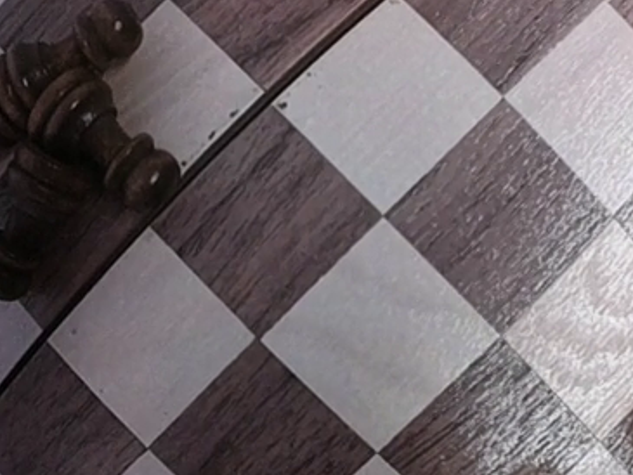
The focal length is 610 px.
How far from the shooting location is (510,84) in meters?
0.105

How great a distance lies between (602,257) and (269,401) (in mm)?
66

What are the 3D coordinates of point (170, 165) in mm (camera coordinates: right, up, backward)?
(-24, 12, -100)

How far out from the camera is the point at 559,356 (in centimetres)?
10.4

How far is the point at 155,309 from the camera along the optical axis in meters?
0.108

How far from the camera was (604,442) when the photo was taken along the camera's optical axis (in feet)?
0.337

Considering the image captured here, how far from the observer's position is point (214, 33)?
0.108m

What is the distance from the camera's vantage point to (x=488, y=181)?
0.105 m

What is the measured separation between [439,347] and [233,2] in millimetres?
73

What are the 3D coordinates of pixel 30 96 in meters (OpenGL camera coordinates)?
(-0.049, 0.024, -0.096)

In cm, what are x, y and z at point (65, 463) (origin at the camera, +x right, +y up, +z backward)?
(-5.1, -4.4, -10.9)

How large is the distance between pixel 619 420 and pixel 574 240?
0.036m

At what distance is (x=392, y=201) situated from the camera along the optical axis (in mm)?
106

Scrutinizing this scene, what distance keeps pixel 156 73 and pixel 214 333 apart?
0.160 ft

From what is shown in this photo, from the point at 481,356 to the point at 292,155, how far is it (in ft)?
0.160

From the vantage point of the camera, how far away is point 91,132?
98 mm

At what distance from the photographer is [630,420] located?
0.336 feet

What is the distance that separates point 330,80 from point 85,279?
5.8 centimetres
